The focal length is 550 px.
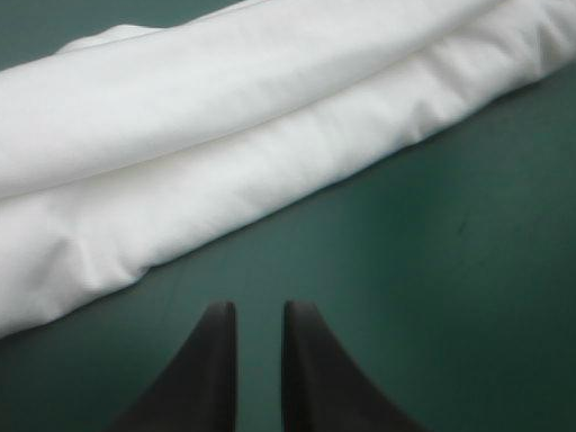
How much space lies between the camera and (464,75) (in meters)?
0.33

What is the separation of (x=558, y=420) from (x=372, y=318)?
116 millimetres

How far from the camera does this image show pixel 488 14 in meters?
0.34

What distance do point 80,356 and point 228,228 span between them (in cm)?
9.2

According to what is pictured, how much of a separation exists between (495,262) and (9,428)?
26.0cm

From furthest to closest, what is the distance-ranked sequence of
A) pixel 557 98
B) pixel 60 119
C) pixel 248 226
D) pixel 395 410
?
1. pixel 557 98
2. pixel 248 226
3. pixel 60 119
4. pixel 395 410

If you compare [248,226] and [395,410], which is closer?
[395,410]

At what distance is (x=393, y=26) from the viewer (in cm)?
29.9

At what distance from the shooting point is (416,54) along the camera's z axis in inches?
12.86

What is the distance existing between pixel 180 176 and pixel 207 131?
0.03 metres

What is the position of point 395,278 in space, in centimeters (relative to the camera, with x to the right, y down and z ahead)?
(5.8, 3.4, 30.5)

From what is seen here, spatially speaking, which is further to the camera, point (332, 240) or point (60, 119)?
point (332, 240)

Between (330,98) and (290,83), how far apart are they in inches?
1.27

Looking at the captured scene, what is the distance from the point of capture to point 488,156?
0.34m

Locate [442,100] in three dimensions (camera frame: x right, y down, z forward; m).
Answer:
(0.089, -0.067, 0.324)

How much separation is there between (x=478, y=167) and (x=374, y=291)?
0.10m

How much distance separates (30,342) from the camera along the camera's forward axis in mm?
250

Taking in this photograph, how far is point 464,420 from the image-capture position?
0.30 meters

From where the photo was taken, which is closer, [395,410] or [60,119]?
[395,410]

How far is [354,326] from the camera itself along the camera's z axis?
29.3 cm

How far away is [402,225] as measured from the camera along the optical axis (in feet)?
1.03

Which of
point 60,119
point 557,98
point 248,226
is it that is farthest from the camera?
point 557,98

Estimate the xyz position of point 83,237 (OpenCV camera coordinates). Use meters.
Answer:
(-0.093, 0.010, 0.250)
